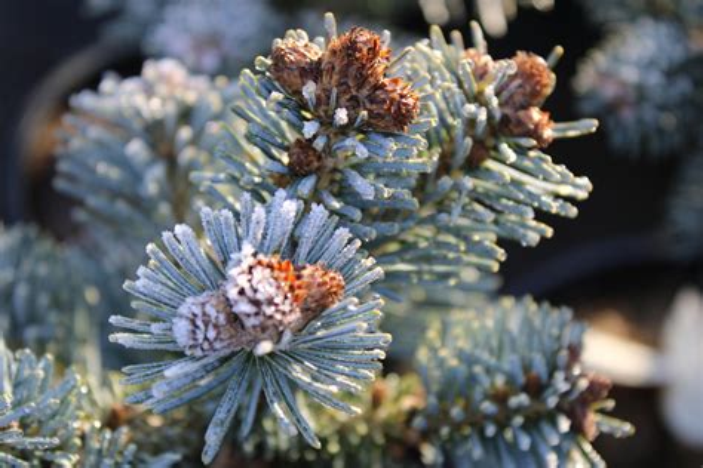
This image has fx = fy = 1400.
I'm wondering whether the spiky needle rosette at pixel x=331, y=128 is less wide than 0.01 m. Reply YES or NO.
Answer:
NO.
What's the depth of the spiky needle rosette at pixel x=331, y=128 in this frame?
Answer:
Approximately 0.214 m.
